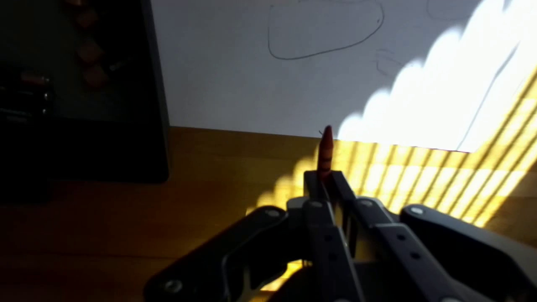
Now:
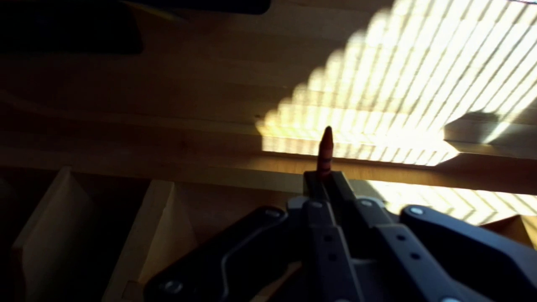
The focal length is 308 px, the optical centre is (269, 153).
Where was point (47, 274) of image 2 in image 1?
out of view
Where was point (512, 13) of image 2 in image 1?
[436, 159]
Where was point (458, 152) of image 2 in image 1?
hidden
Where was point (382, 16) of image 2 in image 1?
[305, 163]
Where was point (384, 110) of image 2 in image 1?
hidden
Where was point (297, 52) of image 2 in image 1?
[223, 195]
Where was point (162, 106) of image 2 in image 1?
[82, 247]
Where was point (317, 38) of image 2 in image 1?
[241, 183]
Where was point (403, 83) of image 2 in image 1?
hidden
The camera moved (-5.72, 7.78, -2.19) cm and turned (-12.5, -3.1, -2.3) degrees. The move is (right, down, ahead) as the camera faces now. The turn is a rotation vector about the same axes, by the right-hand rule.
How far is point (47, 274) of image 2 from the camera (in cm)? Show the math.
Match in image 1: out of view, so can't triangulate
Depth ≈ 20.9 cm
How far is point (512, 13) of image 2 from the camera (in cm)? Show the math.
Match in image 1: (436, 159)
Lens distortion: small
With the camera's turn undone = (436, 159) rotated by (12.5, 3.1, 2.3) degrees = (462, 98)
Parallax in y = 98 − 13 = 85 px
Pixels from centre = 98 − 153 = -55 px
Depth = (focal length × move down − pixels from centre × move ahead) / parallax = (308 × 7.78 − (-55) × (-2.19)) / 85 = (2396.24 − 120.45) / 85 = 2275.79 / 85 = 26.8 cm
